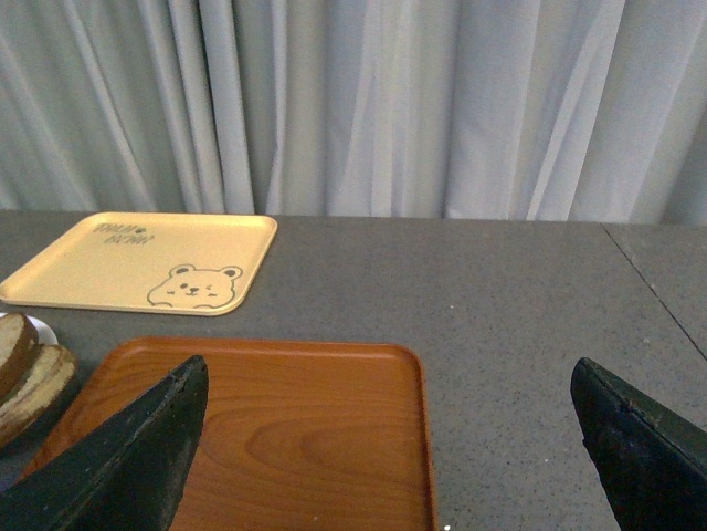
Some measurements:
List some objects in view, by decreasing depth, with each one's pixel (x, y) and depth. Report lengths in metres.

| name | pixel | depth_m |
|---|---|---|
| yellow bear tray | [173, 263] | 0.588 |
| gray curtain | [557, 110] | 0.552 |
| white plate | [46, 335] | 0.432 |
| brown wooden tray | [296, 435] | 0.363 |
| bread slice | [19, 339] | 0.354 |
| bread slice | [54, 366] | 0.350 |

